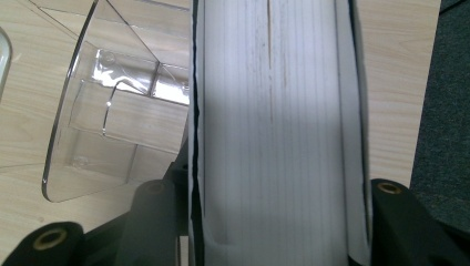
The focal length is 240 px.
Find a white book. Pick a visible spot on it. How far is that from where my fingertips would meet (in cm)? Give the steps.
Where the fingertips would meet: pixel (253, 146), depth ≈ 11.2 cm
White book: pixel (278, 124), depth ≈ 6.5 cm
Ahead = object depth - fingertip depth = 6.5 - 11.2 = -4.7 cm
Right of the fingertips ≈ 0.3 cm
Down from the fingertips ≈ -0.9 cm
Straight-line distance = sqrt(ahead^2 + right^2 + down^2) = sqrt((-4.7)^2 + 0.3^2 + (-0.9)^2) = 4.8 cm
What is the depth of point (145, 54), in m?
0.277
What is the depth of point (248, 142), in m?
0.065
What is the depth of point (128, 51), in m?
0.261
